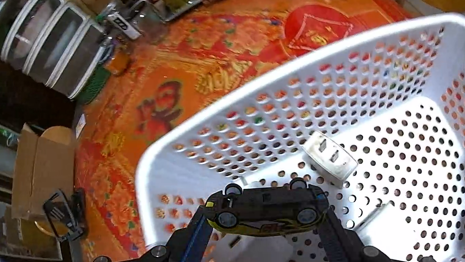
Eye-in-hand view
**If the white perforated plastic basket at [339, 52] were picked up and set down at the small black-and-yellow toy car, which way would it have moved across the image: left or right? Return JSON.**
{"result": "left"}

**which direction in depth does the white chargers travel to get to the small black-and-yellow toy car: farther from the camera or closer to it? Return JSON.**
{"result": "closer"}

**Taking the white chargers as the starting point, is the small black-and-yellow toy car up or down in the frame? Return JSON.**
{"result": "down"}

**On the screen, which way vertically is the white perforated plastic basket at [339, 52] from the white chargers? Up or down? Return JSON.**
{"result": "up"}

